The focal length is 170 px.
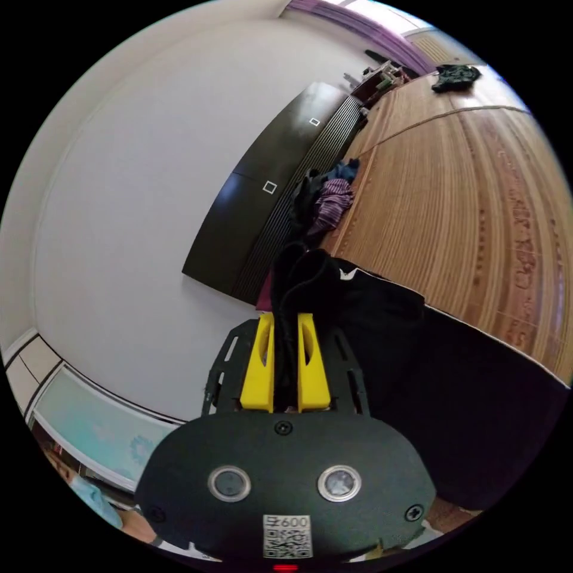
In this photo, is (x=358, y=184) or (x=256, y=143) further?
(x=256, y=143)

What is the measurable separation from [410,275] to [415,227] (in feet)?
0.54

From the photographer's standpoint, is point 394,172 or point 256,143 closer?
point 394,172

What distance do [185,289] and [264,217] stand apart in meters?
0.84

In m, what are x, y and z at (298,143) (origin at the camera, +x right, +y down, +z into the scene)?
(0.128, -1.275, 1.090)

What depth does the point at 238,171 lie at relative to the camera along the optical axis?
1060 mm

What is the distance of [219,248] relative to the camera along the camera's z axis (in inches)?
45.79

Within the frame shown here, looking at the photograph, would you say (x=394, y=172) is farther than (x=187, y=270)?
No

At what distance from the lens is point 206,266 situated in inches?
46.18

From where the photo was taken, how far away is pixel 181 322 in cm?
129.4

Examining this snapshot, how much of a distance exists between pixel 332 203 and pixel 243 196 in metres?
0.69

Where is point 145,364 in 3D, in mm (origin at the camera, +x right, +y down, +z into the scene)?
(-1417, 729, 1297)

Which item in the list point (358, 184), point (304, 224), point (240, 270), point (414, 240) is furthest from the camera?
point (240, 270)

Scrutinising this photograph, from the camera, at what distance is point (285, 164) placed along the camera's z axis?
3.655 ft

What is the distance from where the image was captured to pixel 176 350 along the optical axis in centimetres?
134.0

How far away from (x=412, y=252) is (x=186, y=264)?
4.353 ft

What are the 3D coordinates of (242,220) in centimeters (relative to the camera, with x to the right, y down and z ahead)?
(-29.7, -53.9, 115.3)

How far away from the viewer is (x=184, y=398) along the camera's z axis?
150.6cm

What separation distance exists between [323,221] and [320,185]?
10.01 inches

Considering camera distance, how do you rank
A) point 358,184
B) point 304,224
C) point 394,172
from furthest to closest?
1. point 304,224
2. point 358,184
3. point 394,172

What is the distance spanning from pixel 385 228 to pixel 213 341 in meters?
1.48

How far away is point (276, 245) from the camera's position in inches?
48.95

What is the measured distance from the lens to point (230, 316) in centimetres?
139.2
